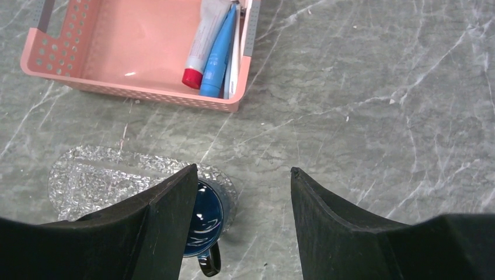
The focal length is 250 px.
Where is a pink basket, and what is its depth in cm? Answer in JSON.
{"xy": [117, 52], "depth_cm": 41.3}
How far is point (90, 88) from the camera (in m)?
0.363
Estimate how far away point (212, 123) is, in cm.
39.3
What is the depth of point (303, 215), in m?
0.105
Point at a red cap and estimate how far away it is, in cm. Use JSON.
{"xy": [191, 77], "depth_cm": 37.1}
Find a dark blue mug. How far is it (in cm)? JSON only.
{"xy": [212, 210], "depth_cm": 28.8}
